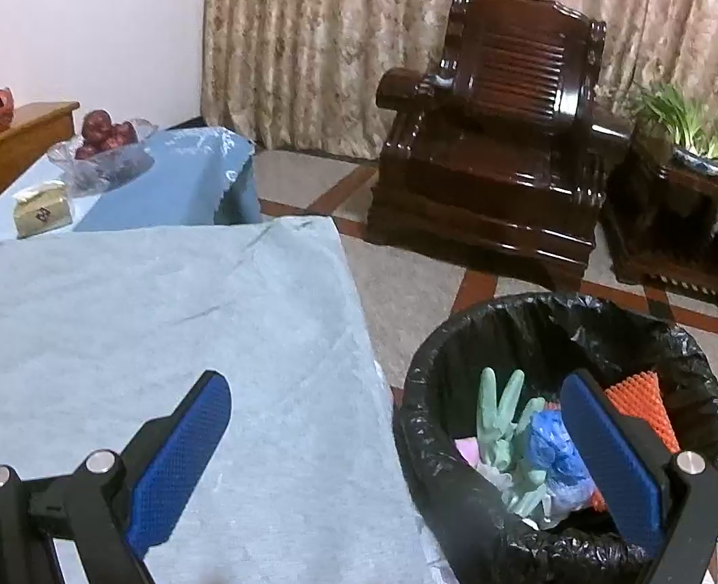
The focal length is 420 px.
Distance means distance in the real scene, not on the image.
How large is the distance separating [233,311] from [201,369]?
0.090 metres

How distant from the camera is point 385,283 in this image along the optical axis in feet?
4.472

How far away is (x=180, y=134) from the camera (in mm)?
1018

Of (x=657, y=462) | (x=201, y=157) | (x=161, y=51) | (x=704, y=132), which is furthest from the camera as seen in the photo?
(x=161, y=51)

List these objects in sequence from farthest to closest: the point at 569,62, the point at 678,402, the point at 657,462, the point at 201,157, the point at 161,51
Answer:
the point at 161,51
the point at 569,62
the point at 201,157
the point at 678,402
the point at 657,462

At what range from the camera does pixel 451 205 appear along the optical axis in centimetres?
135.0

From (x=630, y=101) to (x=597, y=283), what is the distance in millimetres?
874

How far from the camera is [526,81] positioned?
1.537m

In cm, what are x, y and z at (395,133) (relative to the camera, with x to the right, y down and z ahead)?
(12.0, -54.0, 137.0)

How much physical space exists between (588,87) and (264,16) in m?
1.755

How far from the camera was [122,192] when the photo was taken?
730 millimetres

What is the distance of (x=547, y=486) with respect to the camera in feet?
1.200

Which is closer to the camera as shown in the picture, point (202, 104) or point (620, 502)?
point (620, 502)

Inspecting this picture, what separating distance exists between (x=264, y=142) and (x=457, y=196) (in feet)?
4.916

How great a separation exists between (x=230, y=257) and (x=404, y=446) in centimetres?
35.0

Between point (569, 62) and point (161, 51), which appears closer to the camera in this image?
point (569, 62)

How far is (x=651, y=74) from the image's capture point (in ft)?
4.413

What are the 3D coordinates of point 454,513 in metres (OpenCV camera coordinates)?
(0.064, 0.158, 0.264)

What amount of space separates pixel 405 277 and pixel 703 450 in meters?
1.143

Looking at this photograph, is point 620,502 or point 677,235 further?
point 677,235

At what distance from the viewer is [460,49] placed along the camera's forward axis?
61.79 inches

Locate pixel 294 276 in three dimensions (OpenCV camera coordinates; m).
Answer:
(-0.081, -0.018, 0.522)

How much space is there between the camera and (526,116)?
1574 mm
